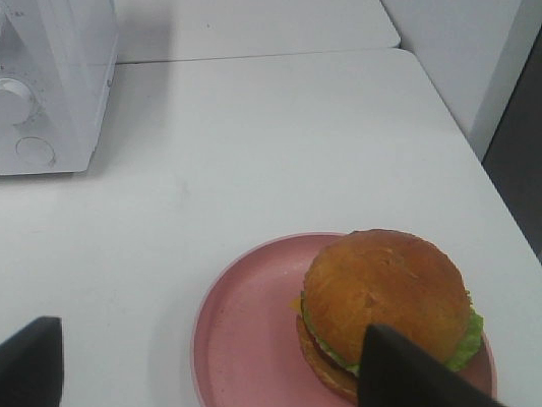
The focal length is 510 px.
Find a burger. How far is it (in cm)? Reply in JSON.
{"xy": [384, 297], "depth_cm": 30.2}
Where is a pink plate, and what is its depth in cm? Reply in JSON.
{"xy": [247, 365], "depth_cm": 37.7}
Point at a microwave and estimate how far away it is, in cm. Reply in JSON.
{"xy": [4, 80], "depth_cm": 44.6}
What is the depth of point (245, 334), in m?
0.395
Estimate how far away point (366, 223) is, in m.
0.476
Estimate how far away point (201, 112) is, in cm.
61.5
